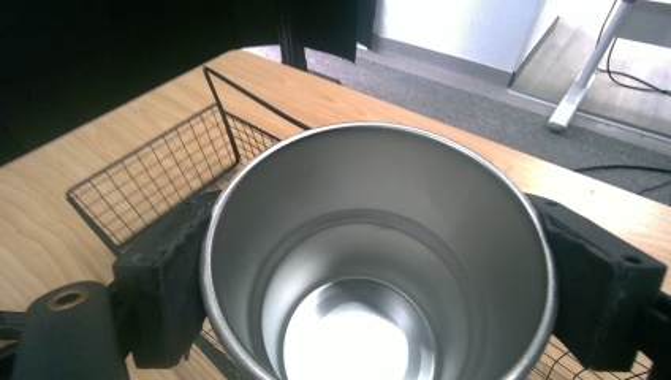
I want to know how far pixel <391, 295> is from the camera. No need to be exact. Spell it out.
Twelve centimetres
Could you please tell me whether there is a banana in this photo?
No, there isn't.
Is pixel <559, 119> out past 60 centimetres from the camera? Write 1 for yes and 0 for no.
1
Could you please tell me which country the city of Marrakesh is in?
Marrakesh is in Morocco.
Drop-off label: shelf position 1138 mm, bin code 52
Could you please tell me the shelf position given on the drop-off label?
The shelf position on the label is 1138 mm.
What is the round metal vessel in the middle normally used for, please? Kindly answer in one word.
Drinking
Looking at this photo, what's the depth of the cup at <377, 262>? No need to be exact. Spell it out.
Twelve centimetres
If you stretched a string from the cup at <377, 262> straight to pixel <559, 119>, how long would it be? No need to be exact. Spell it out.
One hundred sixty-two centimetres
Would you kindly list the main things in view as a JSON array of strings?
["metal cup", "black gripper fingers", "wire basket", "wooden table", "grey carpet", "white wall", "cable", "light-coloured furniture leg"]
